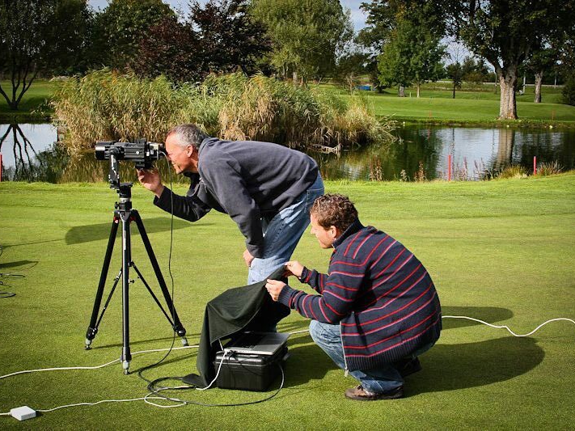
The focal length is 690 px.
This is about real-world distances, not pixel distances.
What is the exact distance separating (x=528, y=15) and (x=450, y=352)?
151 ft

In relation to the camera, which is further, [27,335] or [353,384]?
[27,335]

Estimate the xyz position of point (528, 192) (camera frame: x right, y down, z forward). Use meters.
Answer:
(4.84, -0.45, 13.82)

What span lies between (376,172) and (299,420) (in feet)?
67.5

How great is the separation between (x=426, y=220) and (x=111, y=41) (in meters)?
67.7

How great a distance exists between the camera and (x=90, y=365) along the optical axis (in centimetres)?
467

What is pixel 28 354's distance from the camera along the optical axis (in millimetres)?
4843

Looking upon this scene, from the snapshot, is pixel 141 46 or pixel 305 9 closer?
pixel 141 46

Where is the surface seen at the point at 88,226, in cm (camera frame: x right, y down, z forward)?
(-285, 16, 985)

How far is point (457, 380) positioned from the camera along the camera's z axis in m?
4.40

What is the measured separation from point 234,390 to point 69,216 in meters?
7.17

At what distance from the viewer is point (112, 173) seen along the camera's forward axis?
4.67m

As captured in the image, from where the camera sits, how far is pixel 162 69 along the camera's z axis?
36.1 meters

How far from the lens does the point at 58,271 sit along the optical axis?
23.9ft

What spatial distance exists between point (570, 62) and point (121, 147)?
57073mm

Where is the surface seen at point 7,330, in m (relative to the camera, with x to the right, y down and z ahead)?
(-2.19, 0.90, 5.38)

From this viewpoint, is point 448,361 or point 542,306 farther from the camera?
point 542,306

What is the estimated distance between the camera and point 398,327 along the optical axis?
395 cm

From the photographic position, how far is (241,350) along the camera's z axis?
14.2 ft

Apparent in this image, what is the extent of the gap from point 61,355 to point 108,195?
9.20 m

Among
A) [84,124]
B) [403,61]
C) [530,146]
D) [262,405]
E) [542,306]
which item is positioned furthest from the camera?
[403,61]

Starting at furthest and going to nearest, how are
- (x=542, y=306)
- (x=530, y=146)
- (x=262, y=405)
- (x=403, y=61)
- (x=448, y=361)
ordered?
(x=403, y=61) → (x=530, y=146) → (x=542, y=306) → (x=448, y=361) → (x=262, y=405)

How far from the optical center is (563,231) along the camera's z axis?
942 centimetres
